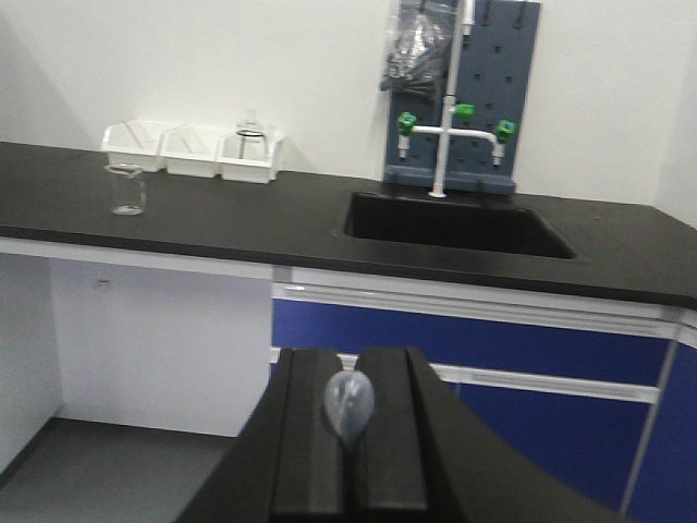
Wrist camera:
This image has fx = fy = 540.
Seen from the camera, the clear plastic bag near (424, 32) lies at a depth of 1.504 metres.
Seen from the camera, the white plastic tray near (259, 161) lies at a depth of 1.480 metres.
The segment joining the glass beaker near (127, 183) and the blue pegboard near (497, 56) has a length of 1.063 metres.
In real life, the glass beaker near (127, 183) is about 0.110 metres long.
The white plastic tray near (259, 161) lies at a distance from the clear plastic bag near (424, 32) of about 0.585 metres.
